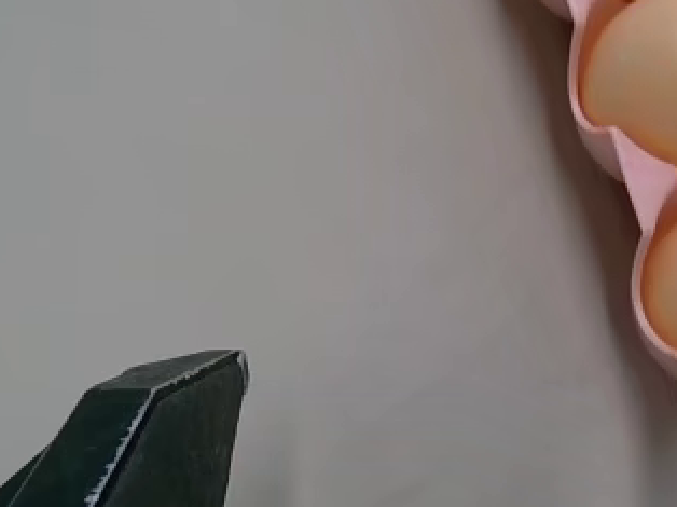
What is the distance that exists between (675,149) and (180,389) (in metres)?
0.118

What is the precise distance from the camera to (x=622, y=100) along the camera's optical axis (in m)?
0.164

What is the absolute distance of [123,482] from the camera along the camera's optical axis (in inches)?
2.63

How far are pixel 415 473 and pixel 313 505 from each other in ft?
0.064

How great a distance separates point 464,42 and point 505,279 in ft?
0.209

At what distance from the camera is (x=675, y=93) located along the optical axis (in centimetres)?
15.8

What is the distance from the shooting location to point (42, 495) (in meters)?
0.065

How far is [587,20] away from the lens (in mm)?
173

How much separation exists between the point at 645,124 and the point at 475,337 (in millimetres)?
54

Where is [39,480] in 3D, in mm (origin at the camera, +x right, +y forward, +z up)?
(-22, 66, -17)

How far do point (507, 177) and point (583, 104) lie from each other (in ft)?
0.083

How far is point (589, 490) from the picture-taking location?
158 mm

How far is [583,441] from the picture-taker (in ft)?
0.534

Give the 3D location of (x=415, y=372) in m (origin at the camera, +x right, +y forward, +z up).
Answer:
(0.015, 0.164, -0.023)

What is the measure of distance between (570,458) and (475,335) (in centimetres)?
3.1

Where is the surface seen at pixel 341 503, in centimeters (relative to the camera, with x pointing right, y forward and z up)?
(0.1, 15.0, -4.5)

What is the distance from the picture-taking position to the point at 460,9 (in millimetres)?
212

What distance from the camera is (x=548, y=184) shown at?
0.193 m
